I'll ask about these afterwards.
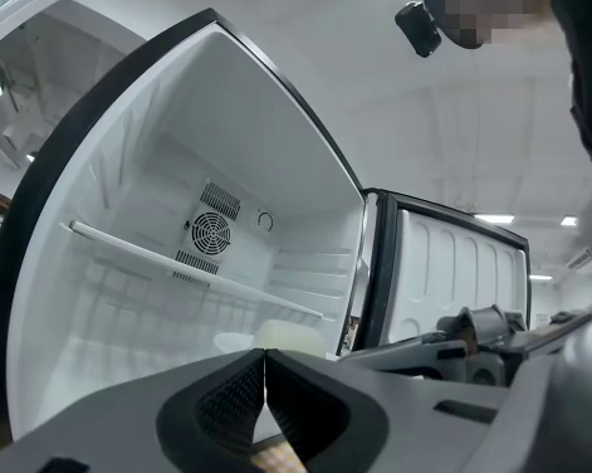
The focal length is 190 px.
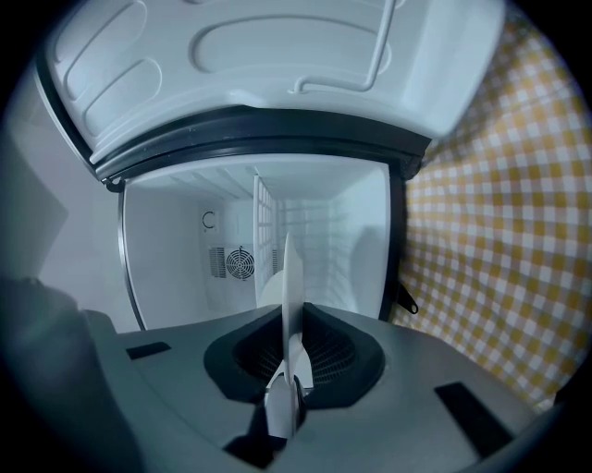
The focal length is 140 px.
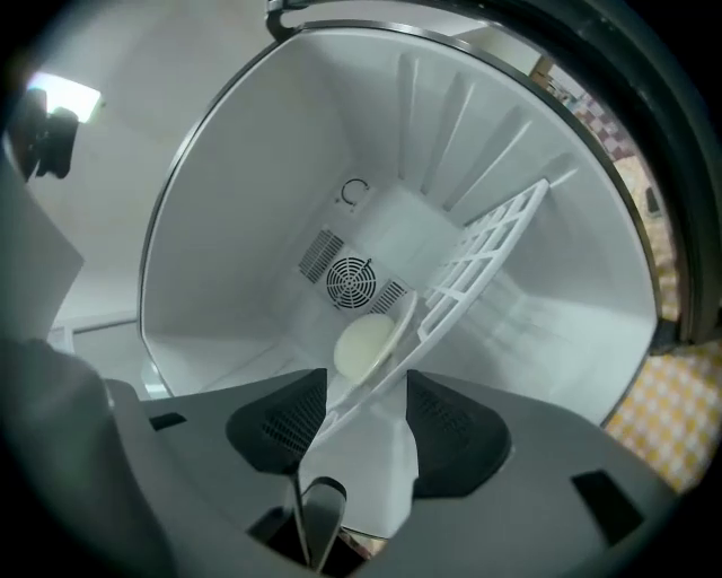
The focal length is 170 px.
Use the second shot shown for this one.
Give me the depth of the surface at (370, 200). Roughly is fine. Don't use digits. Nineteen centimetres.
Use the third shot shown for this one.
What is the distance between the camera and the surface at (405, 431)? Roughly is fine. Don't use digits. Twenty-six centimetres.
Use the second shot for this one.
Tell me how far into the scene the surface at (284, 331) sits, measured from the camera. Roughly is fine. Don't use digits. Eight centimetres.
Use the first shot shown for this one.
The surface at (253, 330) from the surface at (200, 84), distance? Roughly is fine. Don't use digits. Forty-six centimetres.
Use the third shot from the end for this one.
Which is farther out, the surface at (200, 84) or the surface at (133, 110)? The surface at (200, 84).
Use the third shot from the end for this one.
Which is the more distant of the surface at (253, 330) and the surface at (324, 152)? The surface at (253, 330).
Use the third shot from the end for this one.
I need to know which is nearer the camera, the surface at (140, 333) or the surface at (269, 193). The surface at (140, 333).
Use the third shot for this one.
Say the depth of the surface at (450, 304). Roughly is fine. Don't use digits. Twelve centimetres.
